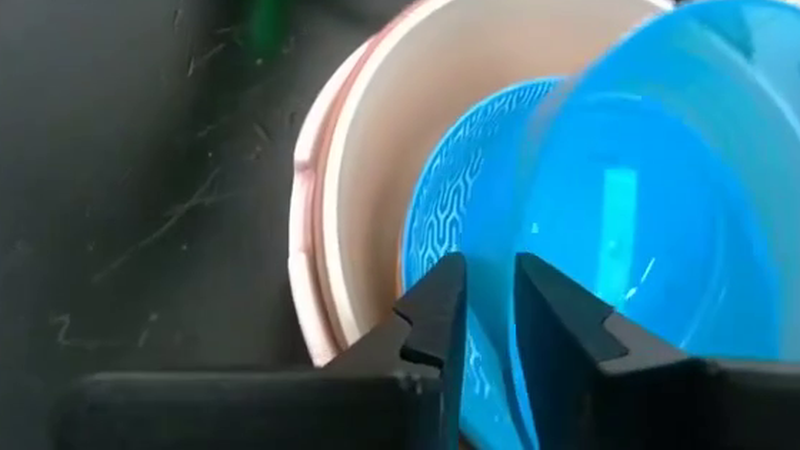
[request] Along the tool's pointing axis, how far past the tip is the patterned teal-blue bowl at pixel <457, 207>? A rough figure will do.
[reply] Around 2 centimeters
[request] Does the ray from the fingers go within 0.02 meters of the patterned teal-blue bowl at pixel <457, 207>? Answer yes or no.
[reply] Yes
